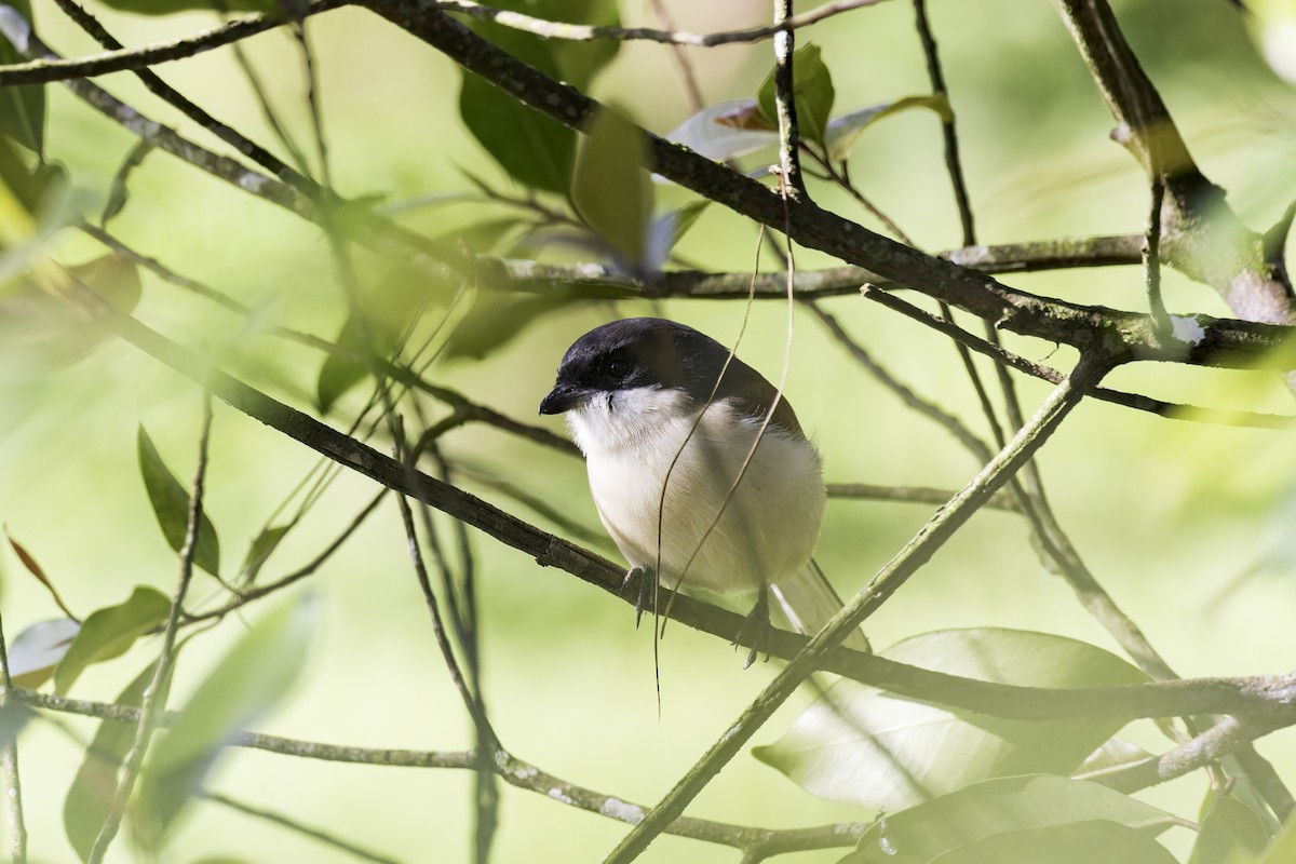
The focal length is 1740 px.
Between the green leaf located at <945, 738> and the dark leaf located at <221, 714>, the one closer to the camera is the dark leaf.
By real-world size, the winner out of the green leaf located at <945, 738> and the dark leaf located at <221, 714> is the green leaf.
